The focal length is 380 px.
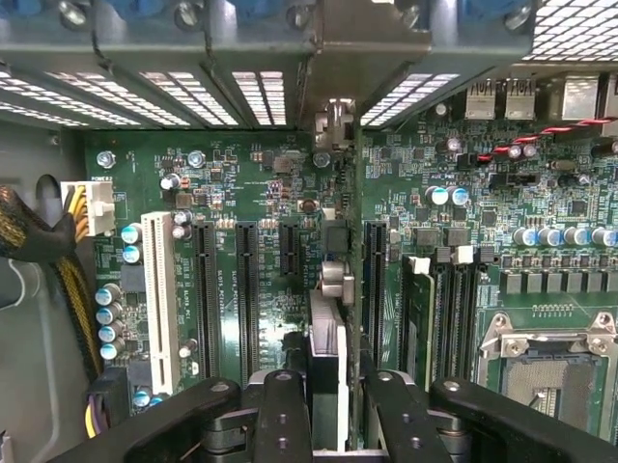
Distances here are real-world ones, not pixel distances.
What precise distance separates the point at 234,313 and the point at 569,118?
0.172m

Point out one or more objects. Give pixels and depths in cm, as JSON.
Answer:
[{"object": "gpu", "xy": [330, 328], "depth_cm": 12.4}, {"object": "motherboard", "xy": [240, 192], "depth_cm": 18.1}]

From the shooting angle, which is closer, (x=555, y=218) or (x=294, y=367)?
(x=294, y=367)

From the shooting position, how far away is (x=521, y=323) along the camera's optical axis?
0.642ft

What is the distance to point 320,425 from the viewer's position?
11.4 centimetres

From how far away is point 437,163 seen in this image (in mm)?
183

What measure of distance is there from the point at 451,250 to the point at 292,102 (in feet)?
0.345

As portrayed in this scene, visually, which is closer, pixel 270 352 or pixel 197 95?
pixel 197 95

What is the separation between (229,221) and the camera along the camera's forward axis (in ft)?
0.598

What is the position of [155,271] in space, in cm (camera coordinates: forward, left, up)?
(17.3, 6.9, -1.6)

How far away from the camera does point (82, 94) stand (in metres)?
0.103

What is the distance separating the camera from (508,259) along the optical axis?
0.622ft

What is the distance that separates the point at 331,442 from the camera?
0.377 feet

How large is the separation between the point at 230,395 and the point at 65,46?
0.085 meters

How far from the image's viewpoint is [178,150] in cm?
17.7

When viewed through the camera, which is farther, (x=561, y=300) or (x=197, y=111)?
(x=561, y=300)

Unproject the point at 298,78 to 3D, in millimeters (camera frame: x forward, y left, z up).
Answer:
(91, 2, 38)
